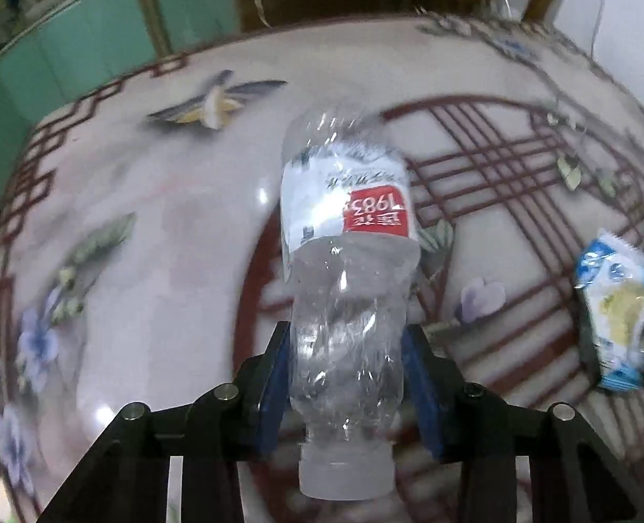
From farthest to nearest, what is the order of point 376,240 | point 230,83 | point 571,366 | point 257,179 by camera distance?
1. point 230,83
2. point 257,179
3. point 571,366
4. point 376,240

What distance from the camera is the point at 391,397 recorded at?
9.7cm

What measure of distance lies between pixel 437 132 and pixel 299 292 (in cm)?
18.0

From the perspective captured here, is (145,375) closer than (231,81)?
Yes

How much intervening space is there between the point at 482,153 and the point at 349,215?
162mm

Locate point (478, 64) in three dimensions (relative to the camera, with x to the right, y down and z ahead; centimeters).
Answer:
(17.1, -21.9, 27.5)

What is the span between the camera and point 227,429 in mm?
69

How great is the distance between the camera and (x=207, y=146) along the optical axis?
222mm

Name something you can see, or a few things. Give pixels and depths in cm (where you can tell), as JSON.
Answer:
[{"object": "white cap", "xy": [345, 476], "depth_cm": 8.4}, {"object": "worktop", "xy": [144, 226], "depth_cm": 19.1}, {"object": "crushed clear plastic bottle", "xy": [348, 268]}]

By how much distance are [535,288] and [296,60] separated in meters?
0.291

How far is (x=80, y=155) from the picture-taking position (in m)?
0.232

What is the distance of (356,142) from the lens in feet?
0.418

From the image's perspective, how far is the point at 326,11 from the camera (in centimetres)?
70.9

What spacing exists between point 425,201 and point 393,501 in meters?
0.173

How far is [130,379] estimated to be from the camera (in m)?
0.147

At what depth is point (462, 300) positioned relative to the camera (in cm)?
16.1

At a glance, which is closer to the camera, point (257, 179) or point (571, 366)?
point (571, 366)

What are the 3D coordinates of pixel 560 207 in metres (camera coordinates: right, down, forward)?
(0.176, -0.038, 0.187)
